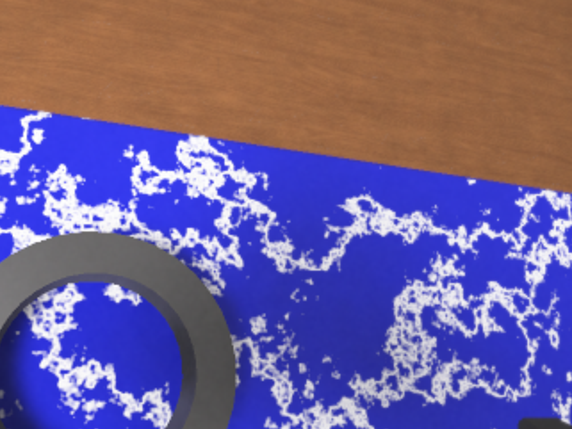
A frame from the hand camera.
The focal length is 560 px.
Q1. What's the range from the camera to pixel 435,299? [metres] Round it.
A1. Looks like 0.29 metres.

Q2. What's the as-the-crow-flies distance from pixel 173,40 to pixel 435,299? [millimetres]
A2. About 953 millimetres apart.

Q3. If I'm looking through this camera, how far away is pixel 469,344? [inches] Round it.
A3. Depth: 11 inches.

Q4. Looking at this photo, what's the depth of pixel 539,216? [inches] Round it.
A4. 13 inches, roughly.

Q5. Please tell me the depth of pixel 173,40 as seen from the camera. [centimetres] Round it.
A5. Close to 111 centimetres.

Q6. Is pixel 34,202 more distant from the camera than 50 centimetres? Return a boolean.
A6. False

